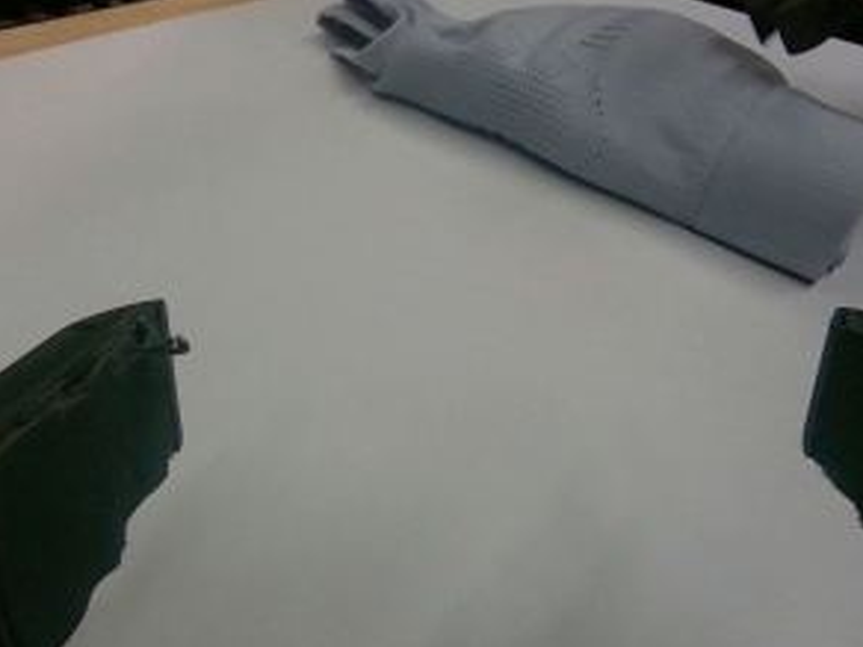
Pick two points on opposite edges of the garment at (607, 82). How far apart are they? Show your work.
Physical span ≈ 9.1 cm
Edge pixels: (567, 175), (640, 9)
Span in pixels = √((640 − 567)² + (175 − 9)²) = 181 px
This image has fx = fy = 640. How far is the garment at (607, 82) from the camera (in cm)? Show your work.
Depth = focal length × physical span / span in pixels = 640 × 9.1 / 181 = 32.2 cm
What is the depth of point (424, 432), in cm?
19.2
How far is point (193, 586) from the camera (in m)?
0.152
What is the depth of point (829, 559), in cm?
17.1
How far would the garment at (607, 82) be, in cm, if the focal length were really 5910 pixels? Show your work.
Depth = focal length × physical span / span in pixels = 5910 × 9.1 / 181 = 297.1 cm
